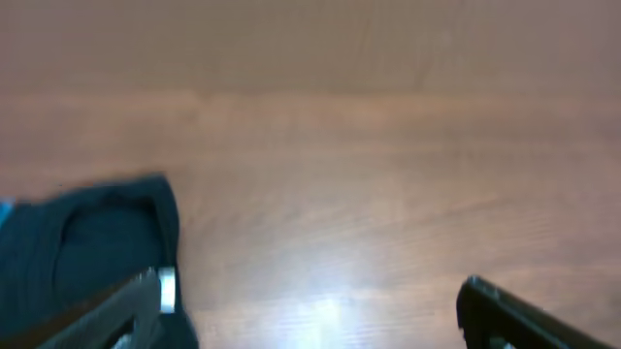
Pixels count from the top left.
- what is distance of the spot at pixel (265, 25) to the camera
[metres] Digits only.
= 0.481
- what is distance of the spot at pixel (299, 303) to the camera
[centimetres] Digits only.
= 37.9
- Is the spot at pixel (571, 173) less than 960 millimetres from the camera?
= yes
